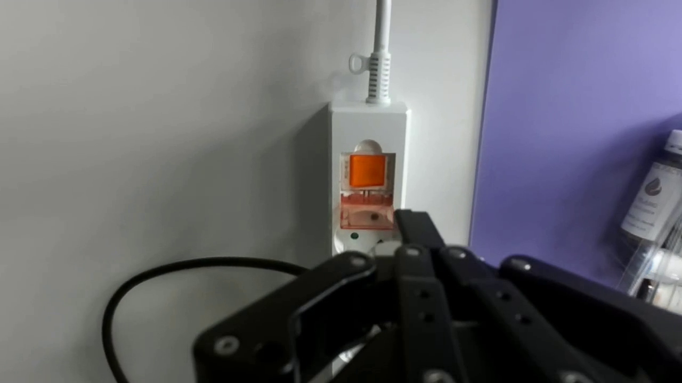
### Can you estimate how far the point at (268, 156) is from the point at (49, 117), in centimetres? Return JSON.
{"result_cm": 15}

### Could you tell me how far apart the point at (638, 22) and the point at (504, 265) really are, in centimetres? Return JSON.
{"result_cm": 22}

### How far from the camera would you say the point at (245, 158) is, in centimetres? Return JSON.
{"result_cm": 28}

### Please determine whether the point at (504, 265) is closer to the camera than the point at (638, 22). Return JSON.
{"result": true}

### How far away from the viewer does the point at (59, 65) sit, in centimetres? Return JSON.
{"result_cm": 26}

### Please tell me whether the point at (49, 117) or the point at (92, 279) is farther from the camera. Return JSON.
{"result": "point at (92, 279)"}

